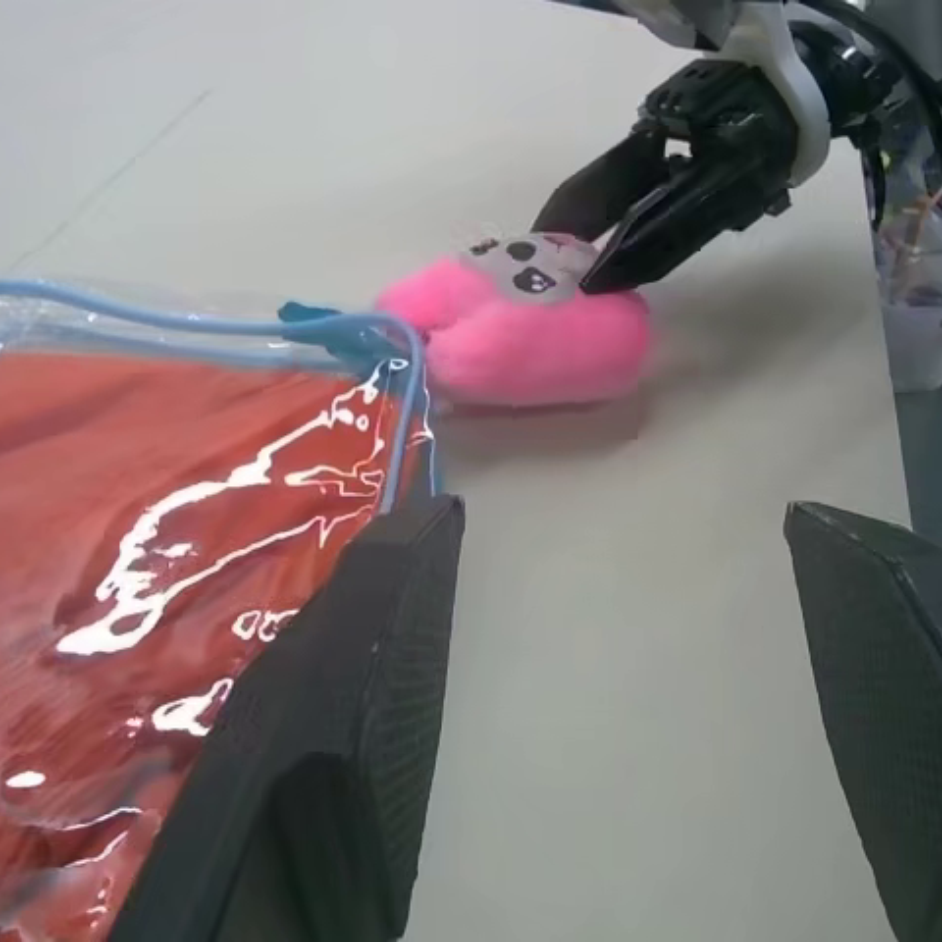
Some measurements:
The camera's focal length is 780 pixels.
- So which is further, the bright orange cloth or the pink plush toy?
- the pink plush toy
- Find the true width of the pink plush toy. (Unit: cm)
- 8.6 cm
